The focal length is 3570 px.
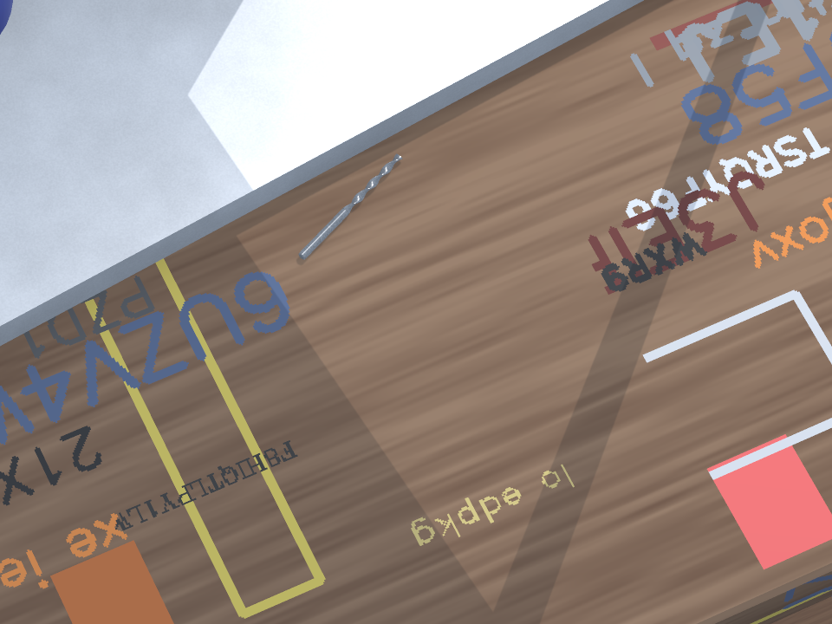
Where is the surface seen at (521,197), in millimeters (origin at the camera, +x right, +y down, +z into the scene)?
(37, -41, 1260)

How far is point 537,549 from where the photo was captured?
119.9cm

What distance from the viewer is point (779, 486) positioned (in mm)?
1211

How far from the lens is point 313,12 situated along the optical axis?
1.277 m

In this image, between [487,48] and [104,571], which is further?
[487,48]

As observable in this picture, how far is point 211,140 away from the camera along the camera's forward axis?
1252 mm

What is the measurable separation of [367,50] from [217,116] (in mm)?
59

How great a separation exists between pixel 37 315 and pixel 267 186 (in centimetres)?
9.2

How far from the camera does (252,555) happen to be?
119.7 centimetres

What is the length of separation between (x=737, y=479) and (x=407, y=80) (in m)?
0.186

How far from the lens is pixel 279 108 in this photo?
4.129 ft

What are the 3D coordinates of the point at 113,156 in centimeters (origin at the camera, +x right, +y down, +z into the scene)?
(-10.6, -5.4, 124.9)

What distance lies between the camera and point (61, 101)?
1258mm

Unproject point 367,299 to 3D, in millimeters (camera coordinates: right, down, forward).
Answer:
(-17, -4, 1241)

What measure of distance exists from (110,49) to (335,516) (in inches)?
7.58

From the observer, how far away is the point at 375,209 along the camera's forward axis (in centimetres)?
125.7

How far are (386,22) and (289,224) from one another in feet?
0.274

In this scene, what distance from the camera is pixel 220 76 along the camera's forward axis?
1264 millimetres

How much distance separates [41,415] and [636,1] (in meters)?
0.266
